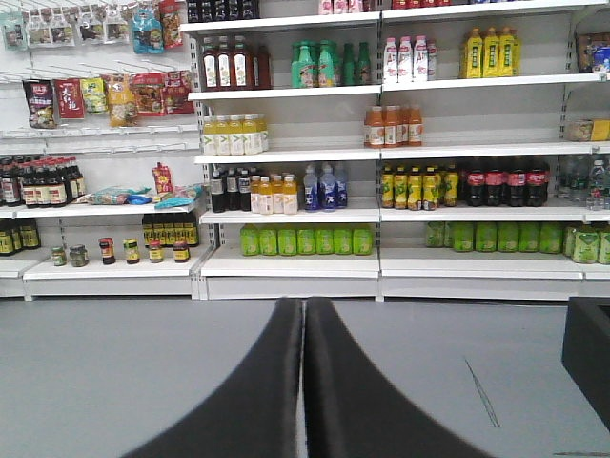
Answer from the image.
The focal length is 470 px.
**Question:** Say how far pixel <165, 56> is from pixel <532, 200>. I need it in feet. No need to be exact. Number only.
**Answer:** 6

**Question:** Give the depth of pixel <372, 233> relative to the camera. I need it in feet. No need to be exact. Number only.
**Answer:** 8

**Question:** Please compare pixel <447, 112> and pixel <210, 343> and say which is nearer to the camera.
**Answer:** pixel <210, 343>

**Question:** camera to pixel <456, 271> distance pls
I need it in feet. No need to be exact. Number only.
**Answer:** 7

